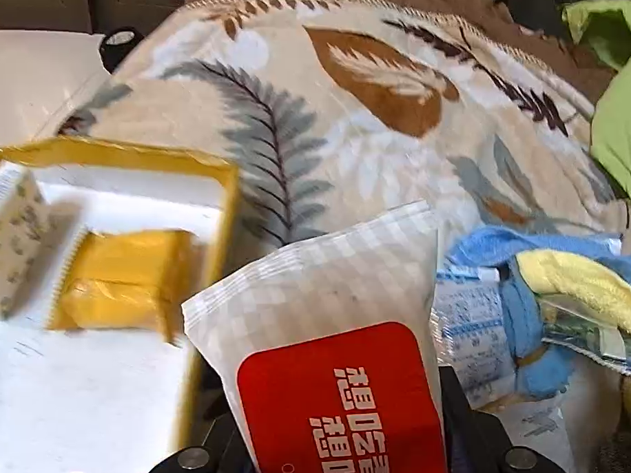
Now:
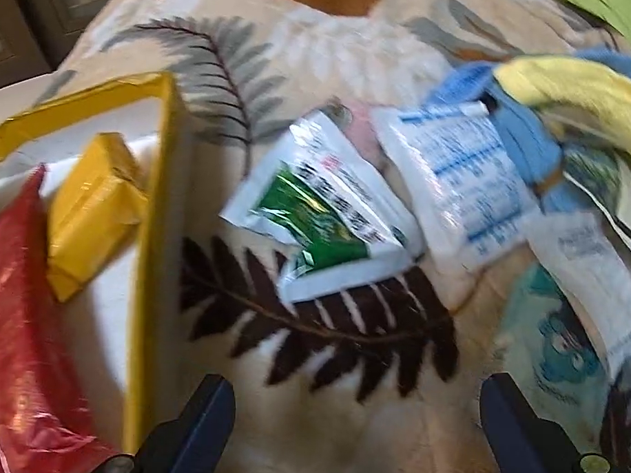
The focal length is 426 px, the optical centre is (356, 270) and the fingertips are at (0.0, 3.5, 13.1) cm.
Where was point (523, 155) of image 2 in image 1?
[513, 332]
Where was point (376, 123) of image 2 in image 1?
[404, 269]
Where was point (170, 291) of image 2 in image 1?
[200, 393]
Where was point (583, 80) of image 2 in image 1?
[590, 278]
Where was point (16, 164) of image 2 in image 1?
[54, 176]
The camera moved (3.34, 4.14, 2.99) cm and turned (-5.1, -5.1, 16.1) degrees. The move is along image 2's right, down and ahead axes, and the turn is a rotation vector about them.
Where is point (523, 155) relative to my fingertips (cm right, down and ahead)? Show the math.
In image 1: (513, 332)
Lens distortion: too large to triangulate
Depth ≈ 19.1 cm
Right of the camera ≈ 8.1 cm
Down from the camera ≈ -5.6 cm
Offset = (right, down, depth) − fingertips = (8.1, -5.6, 19.1) − (0.0, 3.5, 13.1) = (8.1, -9.1, 6.0) cm
Between the fingers? no
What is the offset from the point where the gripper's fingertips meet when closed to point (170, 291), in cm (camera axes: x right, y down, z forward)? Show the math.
In image 1: (200, 393)
Lens distortion: noticeable, but triangulation still works here
Without the rotation = (200, 393) rotated by (5.1, 5.1, -16.1) degrees = (277, 382)
Disparity in x = 277 − 170 = 107 px
Pixels from centre = 277 − 356 = -79 px
Depth = (focal length × move right − pixels from centre × move ahead) / disparity = (426 × 3.34 − (-79) × 2.99) / 107 = (1422.84 − (-236.21)) / 107 = 1659.05 / 107 = 15.5 cm
Right of the camera ≈ -7.3 cm
Down from the camera ≈ 0.8 cm
Offset = (right, down, depth) − fingertips = (-7.3, 0.8, 15.5) − (0.0, 3.5, 13.1) = (-7.3, -2.7, 2.4) cm
Between the fingers? no
